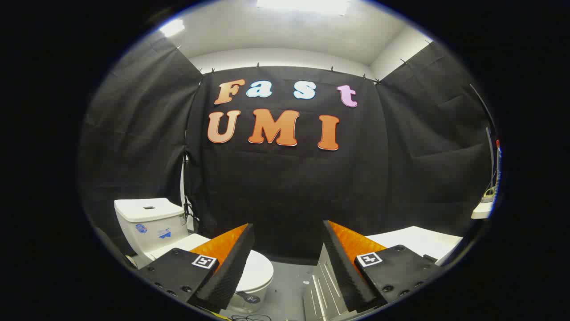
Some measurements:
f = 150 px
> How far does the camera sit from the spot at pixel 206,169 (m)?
1.27m
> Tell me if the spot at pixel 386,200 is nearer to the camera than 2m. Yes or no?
yes
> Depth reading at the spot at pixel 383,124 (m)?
1.15m
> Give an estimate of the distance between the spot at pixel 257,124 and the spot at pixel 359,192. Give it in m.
1.11m
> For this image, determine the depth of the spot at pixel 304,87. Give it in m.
1.20m
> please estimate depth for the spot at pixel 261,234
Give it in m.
1.21m
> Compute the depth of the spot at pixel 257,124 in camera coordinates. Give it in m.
1.21m
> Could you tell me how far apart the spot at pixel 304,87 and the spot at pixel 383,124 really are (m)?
0.87m
